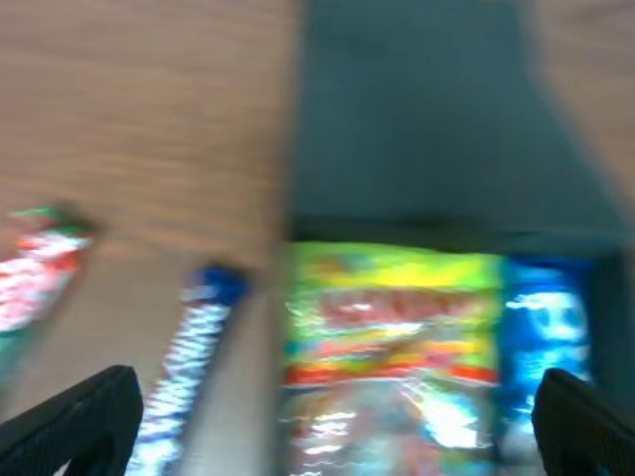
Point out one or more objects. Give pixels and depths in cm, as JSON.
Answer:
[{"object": "blue bar", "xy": [183, 364], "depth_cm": 24.0}]

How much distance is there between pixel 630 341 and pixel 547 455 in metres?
0.190

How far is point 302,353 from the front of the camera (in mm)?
250

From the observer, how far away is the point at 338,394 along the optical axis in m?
0.246

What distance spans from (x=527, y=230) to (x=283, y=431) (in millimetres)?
172

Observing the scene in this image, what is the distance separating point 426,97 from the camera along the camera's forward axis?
32.8 centimetres

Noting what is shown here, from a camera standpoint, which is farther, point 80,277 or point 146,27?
point 146,27

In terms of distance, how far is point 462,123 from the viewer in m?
0.324

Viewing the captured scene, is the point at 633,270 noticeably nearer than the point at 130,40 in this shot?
Yes

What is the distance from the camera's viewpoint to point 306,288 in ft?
0.816

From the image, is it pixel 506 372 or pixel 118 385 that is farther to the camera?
pixel 506 372

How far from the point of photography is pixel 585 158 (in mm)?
326

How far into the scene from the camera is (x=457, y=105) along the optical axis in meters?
0.328

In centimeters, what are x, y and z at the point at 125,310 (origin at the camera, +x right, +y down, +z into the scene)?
(-12.0, 4.5, 27.2)

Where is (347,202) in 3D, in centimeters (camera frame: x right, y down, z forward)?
(1.6, -1.8, 22.3)

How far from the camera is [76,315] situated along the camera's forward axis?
26.9 centimetres

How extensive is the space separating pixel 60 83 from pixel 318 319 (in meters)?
0.247
